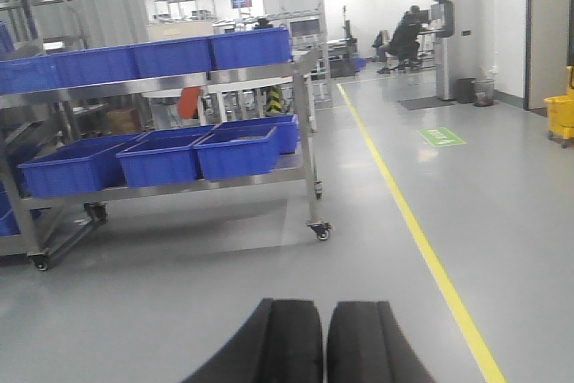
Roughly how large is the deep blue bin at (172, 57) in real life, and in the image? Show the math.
True size ≈ 32.4 cm
Edge pixels: (136, 61), (210, 53)
Size in the image = √((210 − 136)² + (61 − 53)²) = 74 px
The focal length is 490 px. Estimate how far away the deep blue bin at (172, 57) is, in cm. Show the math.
Depth = focal length × true size / size in the image = 490 × 32.4 / 74 = 214.5 cm
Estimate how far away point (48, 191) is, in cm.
246.4
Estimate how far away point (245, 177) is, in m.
2.38
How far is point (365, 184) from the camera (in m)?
3.37
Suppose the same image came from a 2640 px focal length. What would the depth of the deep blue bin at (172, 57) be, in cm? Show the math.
Depth = focal length × true size / size in the image = 2640 × 32.4 / 74 = 1155.9 cm
